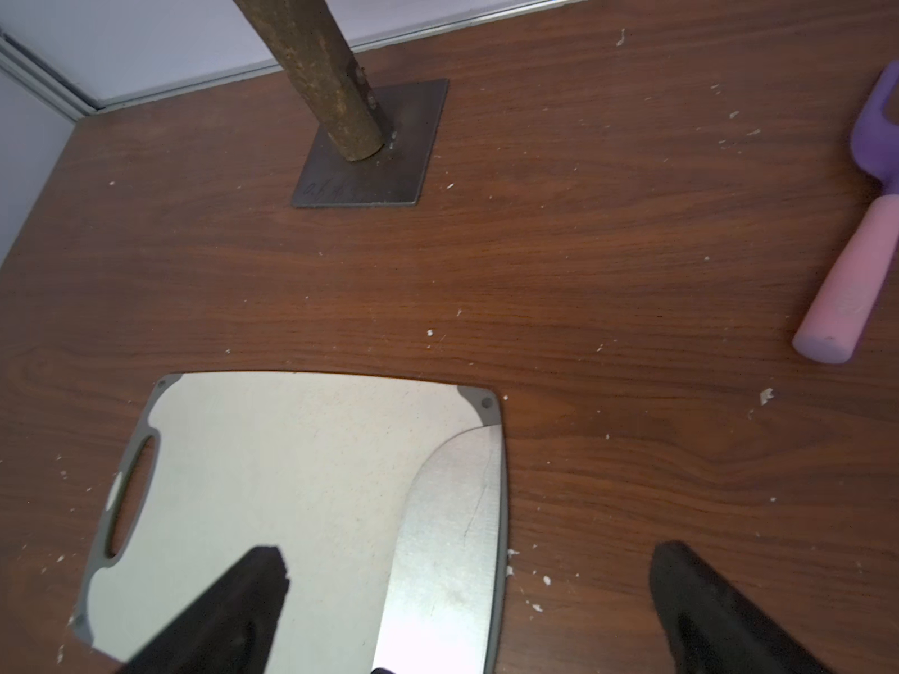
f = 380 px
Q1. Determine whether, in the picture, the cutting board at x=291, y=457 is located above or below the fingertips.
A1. above

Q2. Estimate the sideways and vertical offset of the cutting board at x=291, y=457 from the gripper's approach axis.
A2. 5.2 inches left, 4.9 inches down

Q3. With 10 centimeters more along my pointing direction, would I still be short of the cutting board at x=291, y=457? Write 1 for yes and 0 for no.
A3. 1

